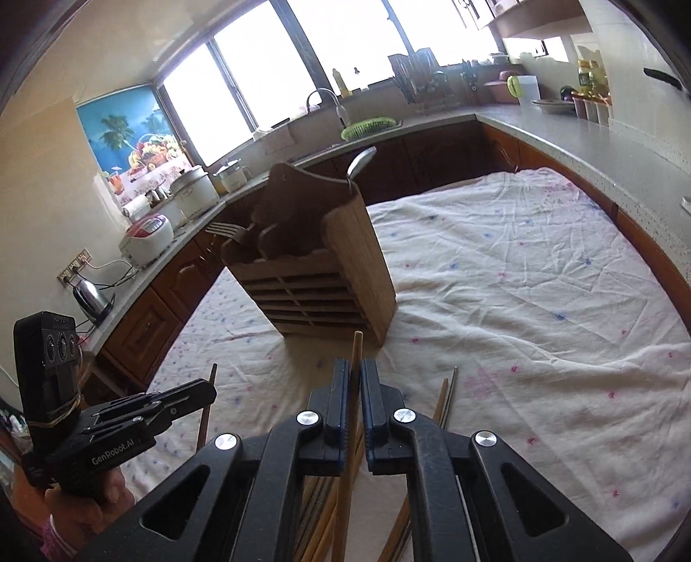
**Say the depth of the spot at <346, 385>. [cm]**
Around 10.0 cm

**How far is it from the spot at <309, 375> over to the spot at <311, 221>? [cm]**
Around 15.5 cm

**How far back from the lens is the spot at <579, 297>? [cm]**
Around 19.1 cm

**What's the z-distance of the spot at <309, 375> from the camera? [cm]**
Around 26.6 cm

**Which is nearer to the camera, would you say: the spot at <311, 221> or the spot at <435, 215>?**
The spot at <311, 221>

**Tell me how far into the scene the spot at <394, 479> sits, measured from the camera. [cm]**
Around 15.8 cm

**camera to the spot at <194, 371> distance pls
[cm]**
Around 34.7 cm

